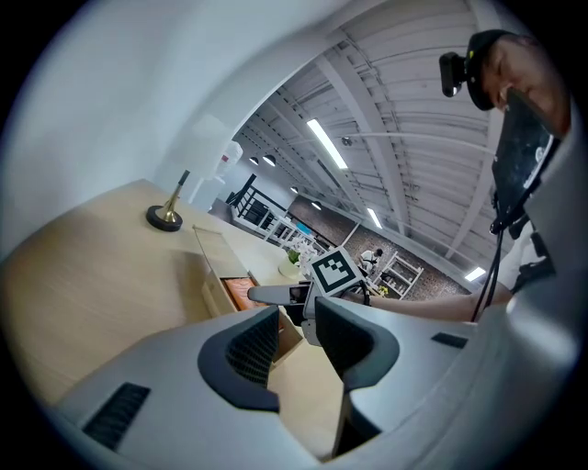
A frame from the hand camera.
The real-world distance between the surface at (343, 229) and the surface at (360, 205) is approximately 1.02 m.
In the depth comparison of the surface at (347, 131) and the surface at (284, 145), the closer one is the surface at (347, 131).
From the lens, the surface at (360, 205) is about 4.28 m away.
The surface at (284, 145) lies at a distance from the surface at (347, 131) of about 2.62 m.
